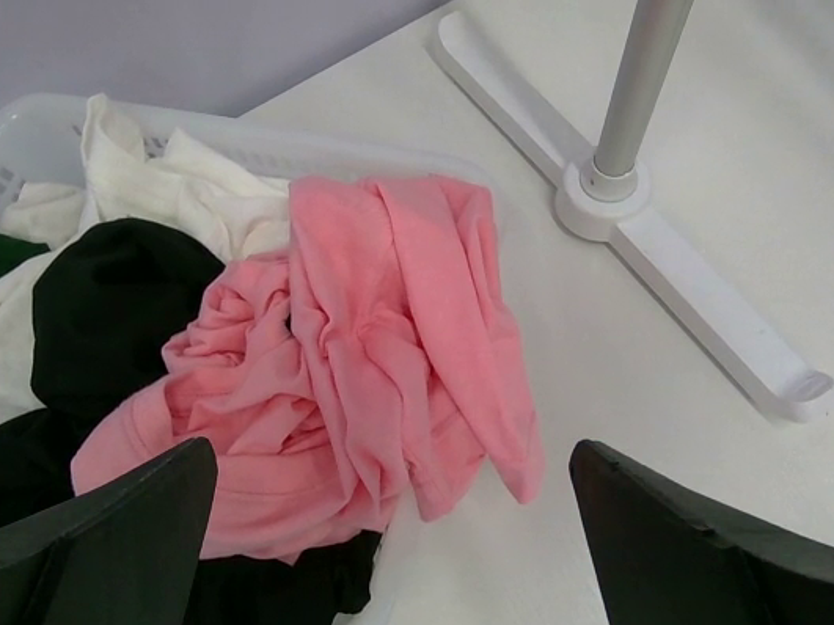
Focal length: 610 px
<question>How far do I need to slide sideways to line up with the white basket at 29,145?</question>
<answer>Just about 9.8 in to the left.</answer>
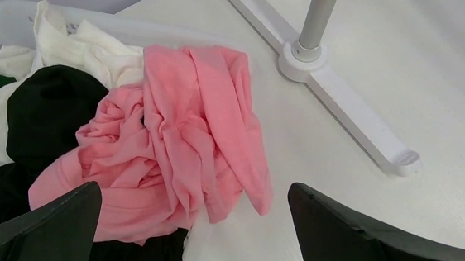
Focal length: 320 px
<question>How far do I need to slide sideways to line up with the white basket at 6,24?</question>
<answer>Just about 9.7 in to the left.</answer>
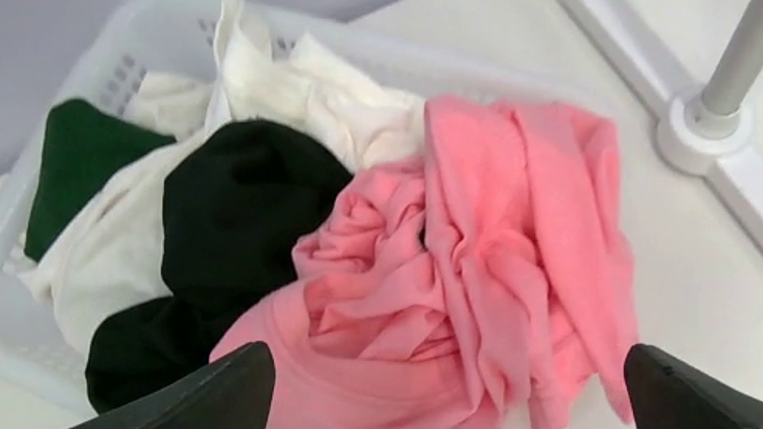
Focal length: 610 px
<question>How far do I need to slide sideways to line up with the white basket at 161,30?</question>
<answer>Just about 8.0 in to the left.</answer>
